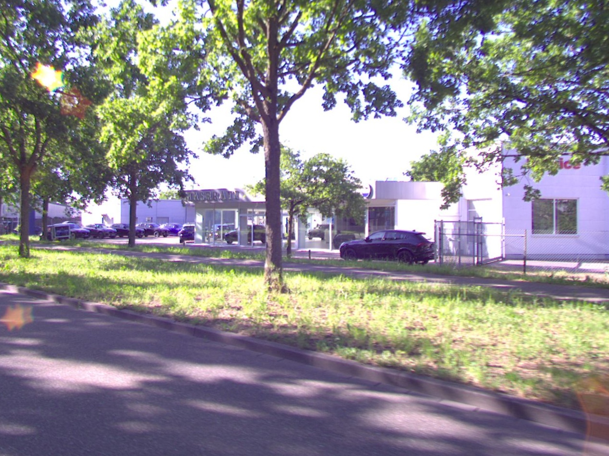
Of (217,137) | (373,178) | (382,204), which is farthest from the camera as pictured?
(373,178)

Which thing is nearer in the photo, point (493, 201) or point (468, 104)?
point (468, 104)

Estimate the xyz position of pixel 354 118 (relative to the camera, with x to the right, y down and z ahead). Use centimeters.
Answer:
(128, -276, 1244)

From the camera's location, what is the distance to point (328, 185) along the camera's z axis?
19.0 meters

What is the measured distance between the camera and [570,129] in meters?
14.3

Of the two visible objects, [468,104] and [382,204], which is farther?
[382,204]

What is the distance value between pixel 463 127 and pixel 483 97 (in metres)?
2.83

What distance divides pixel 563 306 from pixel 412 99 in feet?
13.3

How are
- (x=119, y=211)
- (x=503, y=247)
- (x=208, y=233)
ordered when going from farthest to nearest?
(x=119, y=211)
(x=208, y=233)
(x=503, y=247)

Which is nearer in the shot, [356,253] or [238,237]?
[356,253]

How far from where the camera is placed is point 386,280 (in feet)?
36.1

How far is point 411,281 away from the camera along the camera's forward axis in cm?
1130

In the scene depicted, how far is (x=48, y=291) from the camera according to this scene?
31.7 ft

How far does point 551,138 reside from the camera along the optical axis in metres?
14.3

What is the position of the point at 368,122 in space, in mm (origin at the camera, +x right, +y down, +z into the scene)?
(1699, -2757, 12878)

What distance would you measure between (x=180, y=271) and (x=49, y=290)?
3714 mm

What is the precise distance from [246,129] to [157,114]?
2.44m

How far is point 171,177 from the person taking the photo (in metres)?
24.4

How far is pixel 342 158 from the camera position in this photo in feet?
67.9

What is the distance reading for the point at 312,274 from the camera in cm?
1176

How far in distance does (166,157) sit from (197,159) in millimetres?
2328

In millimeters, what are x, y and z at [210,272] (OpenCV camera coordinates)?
(-2599, 1194, 13198)

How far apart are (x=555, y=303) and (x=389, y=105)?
6.51 metres
